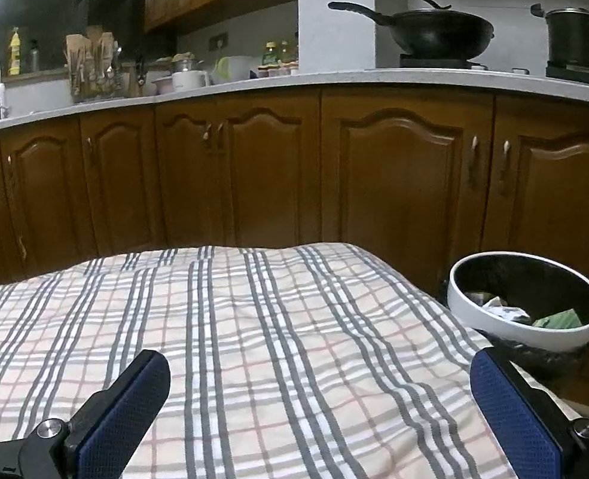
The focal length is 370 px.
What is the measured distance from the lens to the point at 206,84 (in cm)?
169.4

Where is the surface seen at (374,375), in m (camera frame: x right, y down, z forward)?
(0.065, 0.113, 0.287)

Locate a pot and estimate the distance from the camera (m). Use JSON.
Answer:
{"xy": [580, 39], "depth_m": 0.613}

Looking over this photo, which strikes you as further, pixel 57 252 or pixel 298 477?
pixel 57 252

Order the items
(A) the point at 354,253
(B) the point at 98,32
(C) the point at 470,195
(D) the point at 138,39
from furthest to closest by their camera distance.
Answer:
(D) the point at 138,39, (B) the point at 98,32, (C) the point at 470,195, (A) the point at 354,253

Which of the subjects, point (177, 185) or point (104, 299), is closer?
point (104, 299)

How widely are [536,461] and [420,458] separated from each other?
0.565 feet

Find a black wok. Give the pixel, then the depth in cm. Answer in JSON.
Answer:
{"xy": [436, 30], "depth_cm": 83.7}

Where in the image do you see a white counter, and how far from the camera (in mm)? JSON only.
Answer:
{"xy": [514, 84], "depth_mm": 588}

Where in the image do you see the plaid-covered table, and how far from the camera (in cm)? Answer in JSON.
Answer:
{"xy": [275, 391], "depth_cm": 28.0}

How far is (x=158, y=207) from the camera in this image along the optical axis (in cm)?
161.9

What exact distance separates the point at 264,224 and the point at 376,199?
0.434m

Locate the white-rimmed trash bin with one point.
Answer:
[526, 302]

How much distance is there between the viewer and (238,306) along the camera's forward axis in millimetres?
407

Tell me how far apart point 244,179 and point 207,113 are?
0.293 metres

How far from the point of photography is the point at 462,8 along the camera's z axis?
1.058 metres

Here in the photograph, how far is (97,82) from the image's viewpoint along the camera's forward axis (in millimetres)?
1559

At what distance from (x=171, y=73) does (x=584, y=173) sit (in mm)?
1850

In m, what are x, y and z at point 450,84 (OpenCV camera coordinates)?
(0.324, -0.331, 0.682)

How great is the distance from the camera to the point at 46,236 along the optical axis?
1.238m

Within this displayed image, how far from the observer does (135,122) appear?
1.441 m

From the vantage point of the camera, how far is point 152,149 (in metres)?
1.531
